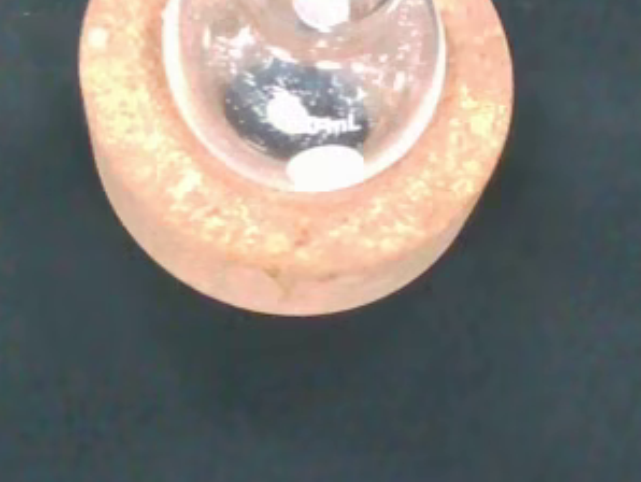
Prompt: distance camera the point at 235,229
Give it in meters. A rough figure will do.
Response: 0.23 meters.

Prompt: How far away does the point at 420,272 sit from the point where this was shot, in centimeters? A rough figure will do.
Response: 26 centimeters.

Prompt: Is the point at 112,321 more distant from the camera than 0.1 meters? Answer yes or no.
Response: Yes.

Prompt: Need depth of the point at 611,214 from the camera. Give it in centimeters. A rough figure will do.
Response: 27 centimeters.

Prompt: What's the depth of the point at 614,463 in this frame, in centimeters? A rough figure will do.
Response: 25 centimeters.

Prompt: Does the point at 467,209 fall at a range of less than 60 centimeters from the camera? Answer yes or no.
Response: Yes.

